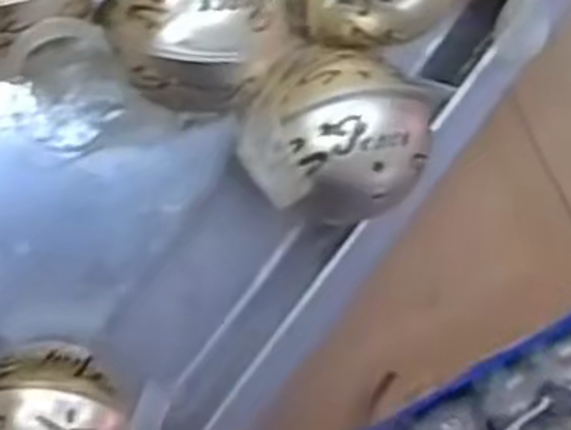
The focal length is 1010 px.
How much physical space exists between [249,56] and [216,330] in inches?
3.94

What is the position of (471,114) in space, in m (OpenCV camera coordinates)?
(0.061, -0.033, 0.337)

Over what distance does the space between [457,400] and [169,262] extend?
54.8 centimetres

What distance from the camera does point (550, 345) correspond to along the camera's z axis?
84.8cm

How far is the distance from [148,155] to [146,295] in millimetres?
47

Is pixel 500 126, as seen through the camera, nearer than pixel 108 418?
No

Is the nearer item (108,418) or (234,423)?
(108,418)

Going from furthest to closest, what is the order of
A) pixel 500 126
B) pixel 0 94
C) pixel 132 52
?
pixel 500 126
pixel 0 94
pixel 132 52

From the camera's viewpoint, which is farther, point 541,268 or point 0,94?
point 541,268

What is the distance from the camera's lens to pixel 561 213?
1.198ft

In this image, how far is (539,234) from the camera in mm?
366

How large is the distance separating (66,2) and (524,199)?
178 millimetres

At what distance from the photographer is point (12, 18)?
269 mm

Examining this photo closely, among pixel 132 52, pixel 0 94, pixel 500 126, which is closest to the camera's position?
pixel 132 52

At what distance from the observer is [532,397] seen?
0.850 meters

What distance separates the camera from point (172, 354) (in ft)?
1.101

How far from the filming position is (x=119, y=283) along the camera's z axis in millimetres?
332

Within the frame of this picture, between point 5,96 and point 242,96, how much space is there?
81mm

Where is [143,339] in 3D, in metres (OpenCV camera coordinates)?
(-0.047, 0.041, 0.334)

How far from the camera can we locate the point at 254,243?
0.341m

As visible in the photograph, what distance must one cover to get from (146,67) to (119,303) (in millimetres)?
87

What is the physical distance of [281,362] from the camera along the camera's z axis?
1.106 ft

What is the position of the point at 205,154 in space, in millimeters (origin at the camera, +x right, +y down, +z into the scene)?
(-26, -20, 331)
